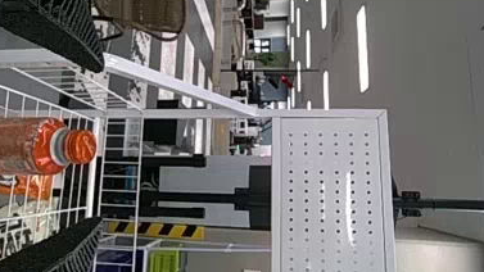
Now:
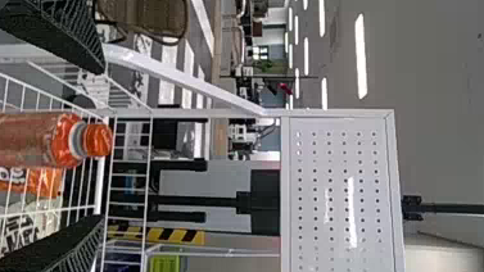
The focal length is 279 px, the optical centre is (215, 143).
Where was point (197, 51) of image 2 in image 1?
[197, 46]
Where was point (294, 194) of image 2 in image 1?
[285, 195]
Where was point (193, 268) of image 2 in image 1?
[193, 263]
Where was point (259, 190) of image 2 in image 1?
[258, 186]
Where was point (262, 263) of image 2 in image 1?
[262, 258]
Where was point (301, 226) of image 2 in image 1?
[291, 227]
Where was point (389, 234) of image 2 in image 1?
[380, 235]
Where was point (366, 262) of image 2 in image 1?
[357, 264]
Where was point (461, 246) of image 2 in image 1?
[461, 241]
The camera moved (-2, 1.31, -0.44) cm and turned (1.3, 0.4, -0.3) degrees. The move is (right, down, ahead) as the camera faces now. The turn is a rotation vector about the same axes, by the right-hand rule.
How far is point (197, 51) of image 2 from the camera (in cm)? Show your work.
In image 1: (197, 46)
Lens distortion: small
Corrected for the turn = (197, 46) rotated by (-1.3, -0.4, 0.3) degrees = (196, 53)
Parallax in y = 53 - 51 = 2 px, too small to triangulate
Depth by eye ≈ 511.2 cm
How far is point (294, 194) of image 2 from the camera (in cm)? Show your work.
In image 1: (285, 195)
Lens distortion: small
Corrected for the turn = (285, 195) rotated by (-1.3, -0.4, 0.3) degrees = (283, 202)
Parallax in x = 283 - 294 = -11 px
Pixels from centre = 283 - 215 = 68 px
Depth = (focal length · move right - pixels from centre · move ahead) / parallax = (279 · (-2) - 68 · (-0.44)) / (-11) = (-558 - (-29.92)) / (-11) = -528.08 / (-11) = 48.0 cm
